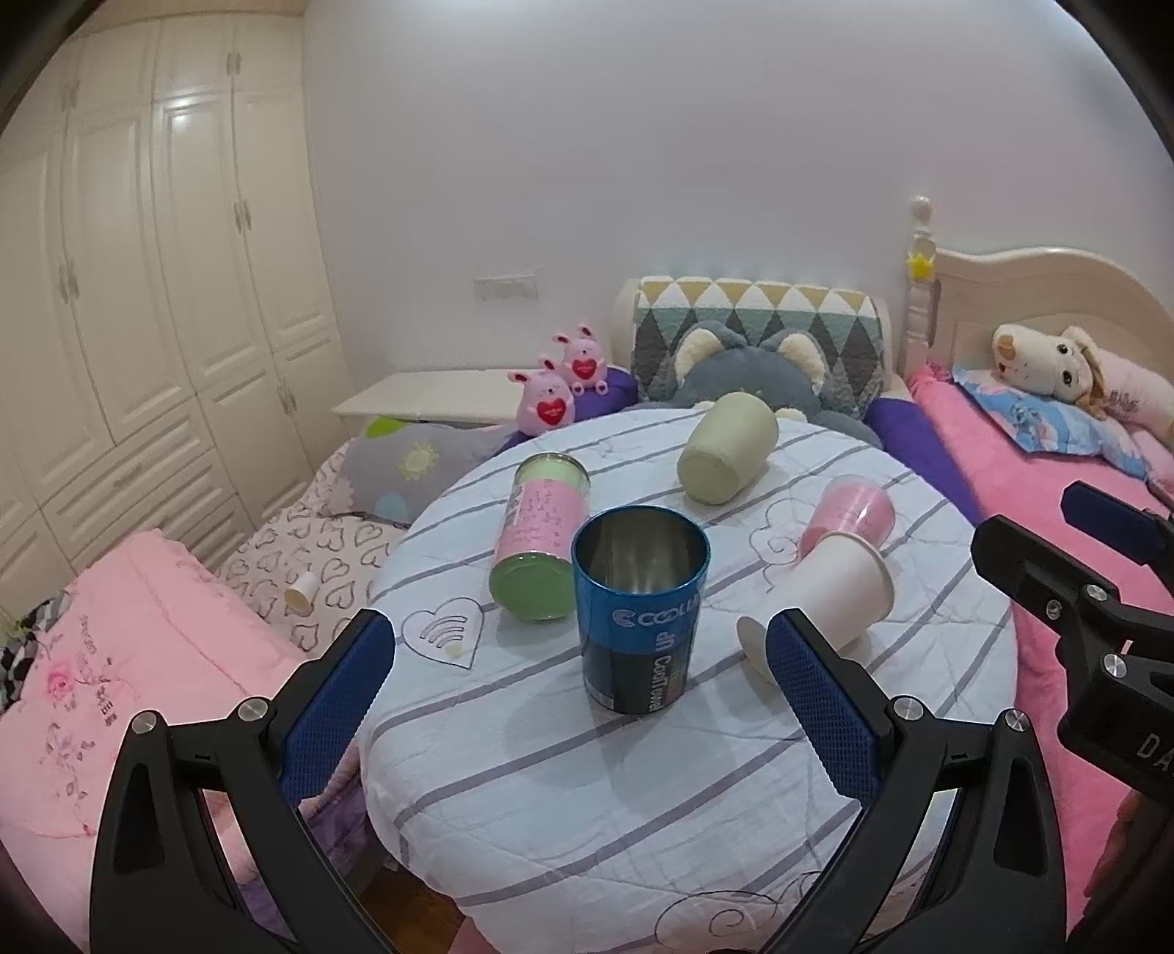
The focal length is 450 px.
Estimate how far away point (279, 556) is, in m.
1.091
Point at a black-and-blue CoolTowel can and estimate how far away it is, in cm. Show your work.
Position in the image: (642, 561)
Edges: (577, 610), (700, 610)
Size in pixels = 700 - 577 = 123 px
True size: about 5.9 cm
Distance from the camera = focal length * true size / size in pixels = 450 * 5.9 / 123 = 21.6 cm
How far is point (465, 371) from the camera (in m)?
1.661
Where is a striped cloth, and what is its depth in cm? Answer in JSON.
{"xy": [572, 826], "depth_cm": 18.3}
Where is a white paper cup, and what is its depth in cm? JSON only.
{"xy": [299, 594], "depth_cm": 89.8}
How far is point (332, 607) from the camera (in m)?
0.917
